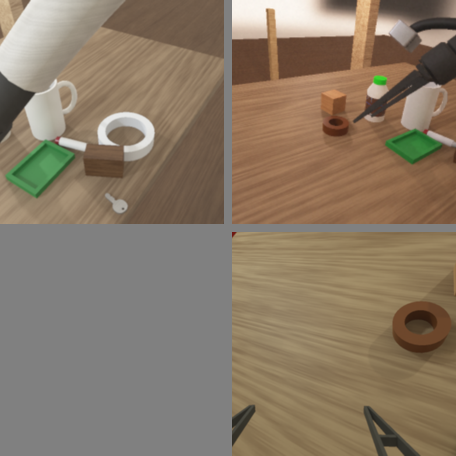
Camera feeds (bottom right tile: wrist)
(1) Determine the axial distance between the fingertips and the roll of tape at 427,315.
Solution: 11.9 cm
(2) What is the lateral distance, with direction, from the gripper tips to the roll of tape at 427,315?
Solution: right 12.5 cm
